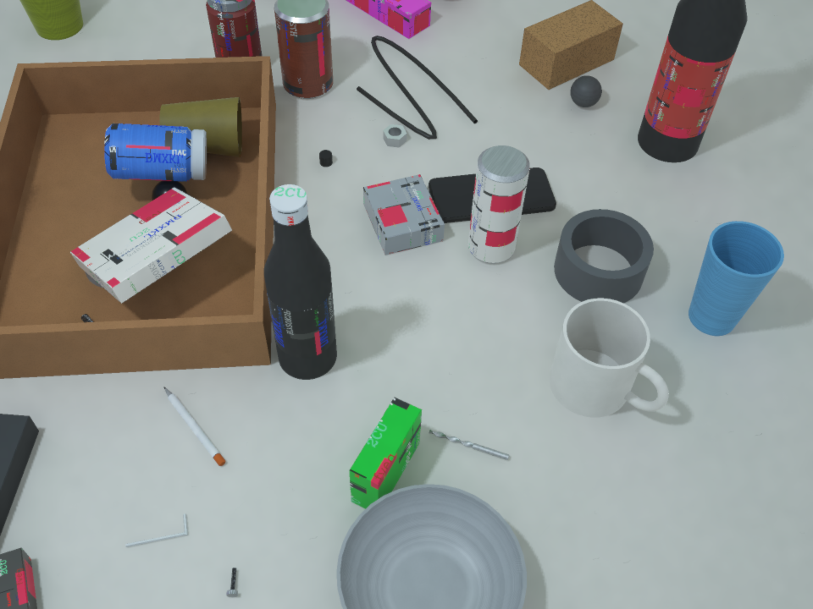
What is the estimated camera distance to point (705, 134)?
1124 mm

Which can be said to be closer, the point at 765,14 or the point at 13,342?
the point at 13,342

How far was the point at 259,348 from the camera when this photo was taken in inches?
34.48

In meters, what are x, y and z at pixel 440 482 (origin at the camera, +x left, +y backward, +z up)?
(-0.032, -0.827, -0.166)

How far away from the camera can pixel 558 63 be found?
1.140 m

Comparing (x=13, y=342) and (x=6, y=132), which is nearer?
(x=13, y=342)

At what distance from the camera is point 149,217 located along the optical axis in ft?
3.083

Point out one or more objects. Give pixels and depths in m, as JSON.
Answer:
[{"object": "box", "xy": [570, 44], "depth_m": 1.132}]

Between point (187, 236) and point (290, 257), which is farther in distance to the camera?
point (187, 236)

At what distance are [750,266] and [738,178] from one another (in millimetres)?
212

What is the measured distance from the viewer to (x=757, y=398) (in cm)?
88.9

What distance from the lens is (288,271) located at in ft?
2.520

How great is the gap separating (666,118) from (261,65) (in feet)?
1.605

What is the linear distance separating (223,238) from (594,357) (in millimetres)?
428

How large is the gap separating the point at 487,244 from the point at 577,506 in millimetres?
297

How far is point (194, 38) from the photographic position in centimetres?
121.9

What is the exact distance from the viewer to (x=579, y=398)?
85.3cm

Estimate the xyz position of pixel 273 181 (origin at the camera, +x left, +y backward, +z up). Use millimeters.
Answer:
(156, -1038, 144)
